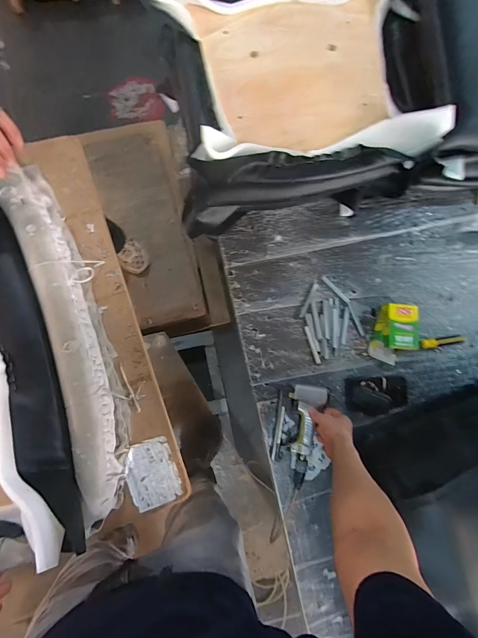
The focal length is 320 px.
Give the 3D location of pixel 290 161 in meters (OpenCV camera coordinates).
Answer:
(0.104, -0.315, 0.648)

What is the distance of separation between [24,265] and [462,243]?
1029 mm

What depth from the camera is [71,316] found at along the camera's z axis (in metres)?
0.454

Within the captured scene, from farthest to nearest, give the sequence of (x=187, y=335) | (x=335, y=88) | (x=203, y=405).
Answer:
(x=187, y=335) > (x=203, y=405) > (x=335, y=88)

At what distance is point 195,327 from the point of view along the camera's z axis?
4.754 ft

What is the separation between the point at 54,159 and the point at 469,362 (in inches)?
41.84

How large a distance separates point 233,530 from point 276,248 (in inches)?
25.46

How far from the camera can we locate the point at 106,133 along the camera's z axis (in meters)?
1.404

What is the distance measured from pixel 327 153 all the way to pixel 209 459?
1036 millimetres

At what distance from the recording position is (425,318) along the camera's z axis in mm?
873

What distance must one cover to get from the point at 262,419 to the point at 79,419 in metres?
0.487

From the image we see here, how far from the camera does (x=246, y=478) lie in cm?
127.6

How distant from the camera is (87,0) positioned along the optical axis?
154.6 cm

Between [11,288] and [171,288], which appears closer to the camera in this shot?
[11,288]

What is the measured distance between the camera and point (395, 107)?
2.193 ft

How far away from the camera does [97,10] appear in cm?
159.0

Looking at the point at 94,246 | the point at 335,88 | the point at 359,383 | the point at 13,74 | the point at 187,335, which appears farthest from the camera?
the point at 13,74

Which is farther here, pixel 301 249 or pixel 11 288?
pixel 301 249

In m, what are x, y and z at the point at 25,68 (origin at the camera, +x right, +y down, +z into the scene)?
(-1.086, -1.276, 1.645)

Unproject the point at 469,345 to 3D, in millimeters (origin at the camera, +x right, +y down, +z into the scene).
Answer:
(621, 72, 869)

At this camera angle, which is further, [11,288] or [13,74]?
[13,74]

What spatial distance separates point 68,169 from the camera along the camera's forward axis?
1.758 feet

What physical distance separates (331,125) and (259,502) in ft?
4.144
